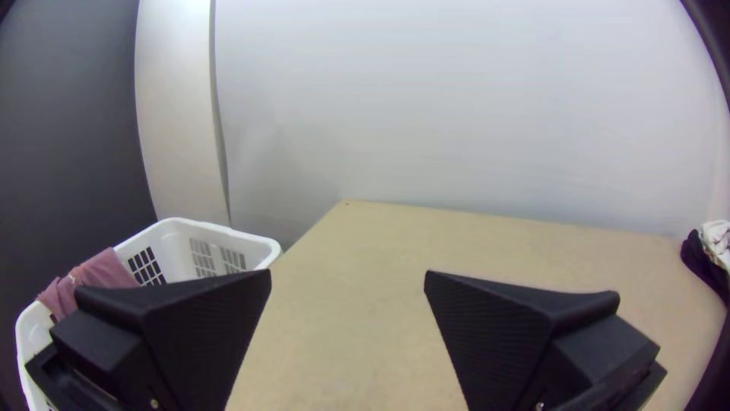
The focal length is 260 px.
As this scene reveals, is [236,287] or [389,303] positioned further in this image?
[389,303]

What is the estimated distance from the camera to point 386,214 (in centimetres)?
54.9

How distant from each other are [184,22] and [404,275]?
98.1cm

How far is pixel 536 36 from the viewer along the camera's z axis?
35.6cm

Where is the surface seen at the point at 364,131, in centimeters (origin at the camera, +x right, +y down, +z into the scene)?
(4.0, -17.6, 56.6)

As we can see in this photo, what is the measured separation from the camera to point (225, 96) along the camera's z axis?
0.65 meters

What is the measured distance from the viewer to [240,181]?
2.412 feet

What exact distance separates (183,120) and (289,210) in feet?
1.66

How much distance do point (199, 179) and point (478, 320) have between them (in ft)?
3.05

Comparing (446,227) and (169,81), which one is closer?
(446,227)

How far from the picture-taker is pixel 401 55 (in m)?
0.48

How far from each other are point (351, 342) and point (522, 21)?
26.24 inches

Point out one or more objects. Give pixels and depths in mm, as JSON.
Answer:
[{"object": "basket", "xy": [172, 240], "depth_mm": 570}]

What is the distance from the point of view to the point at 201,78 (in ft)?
2.13

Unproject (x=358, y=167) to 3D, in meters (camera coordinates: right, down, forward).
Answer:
(0.028, -0.100, 0.601)

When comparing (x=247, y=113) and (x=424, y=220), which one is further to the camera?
(x=247, y=113)

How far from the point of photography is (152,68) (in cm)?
70.3

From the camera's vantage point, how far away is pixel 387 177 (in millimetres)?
590
